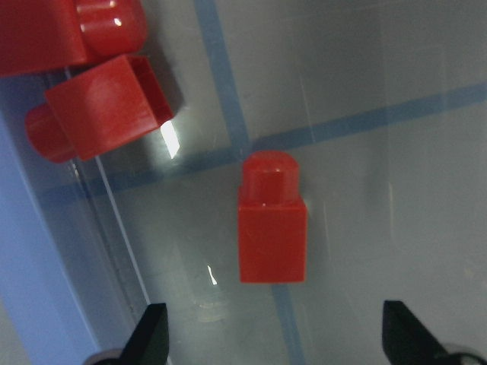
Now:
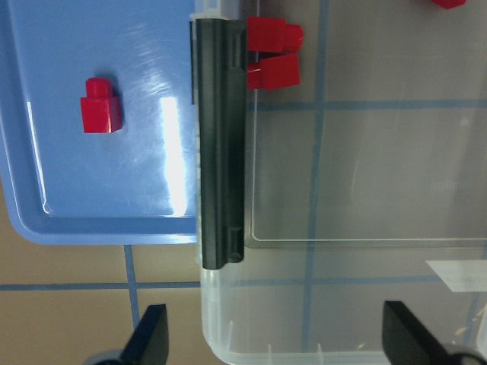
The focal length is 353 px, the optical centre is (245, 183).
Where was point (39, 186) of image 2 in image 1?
out of view
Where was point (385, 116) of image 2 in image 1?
[391, 139]
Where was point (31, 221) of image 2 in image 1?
out of view
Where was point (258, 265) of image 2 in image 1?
out of view
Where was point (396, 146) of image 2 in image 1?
[428, 192]
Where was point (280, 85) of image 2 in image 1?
[113, 141]
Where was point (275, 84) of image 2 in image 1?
[101, 142]
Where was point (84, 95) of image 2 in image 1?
out of view
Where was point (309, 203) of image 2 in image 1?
[279, 335]
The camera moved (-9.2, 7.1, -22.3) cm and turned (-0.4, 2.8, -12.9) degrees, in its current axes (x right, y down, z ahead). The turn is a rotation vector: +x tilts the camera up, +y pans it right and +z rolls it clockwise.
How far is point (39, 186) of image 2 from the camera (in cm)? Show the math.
Same point in image 1: out of view, so can't triangulate
Depth by eye ≈ 43.3 cm
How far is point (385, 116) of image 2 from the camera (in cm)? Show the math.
Same point in image 1: (391, 139)
Lens distortion: small
With the camera's turn undone = (391, 139) rotated by (0.4, -2.8, 12.9) degrees = (378, 169)
Parallax in y = 169 - 116 = 53 px
Pixels from centre = 169 - 183 = -14 px
Depth = (focal length × move down - pixels from centre × move ahead) / parallax = (353 × 7.1 - (-14) × (-22.3)) / 53 = (2506.3 - 312.2) / 53 = 2194.1 / 53 = 41.4 cm
